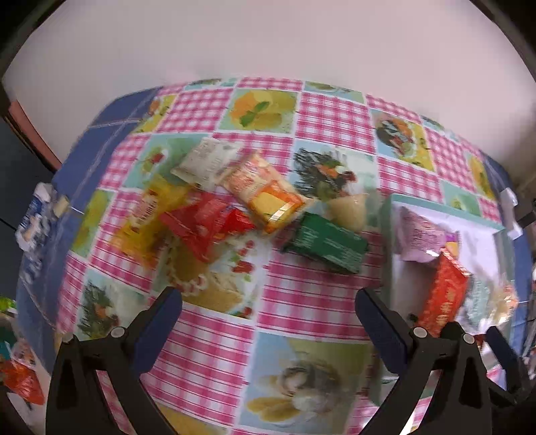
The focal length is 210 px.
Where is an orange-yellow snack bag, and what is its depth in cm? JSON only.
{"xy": [261, 191], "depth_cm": 19.4}
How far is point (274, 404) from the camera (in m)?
0.15
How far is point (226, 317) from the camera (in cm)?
18.5
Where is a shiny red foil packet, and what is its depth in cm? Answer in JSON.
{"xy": [204, 224], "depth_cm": 16.7}
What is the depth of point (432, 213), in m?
0.20
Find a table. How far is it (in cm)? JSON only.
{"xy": [302, 301], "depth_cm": 18.8}
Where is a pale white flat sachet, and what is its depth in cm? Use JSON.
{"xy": [208, 161], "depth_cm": 23.5}
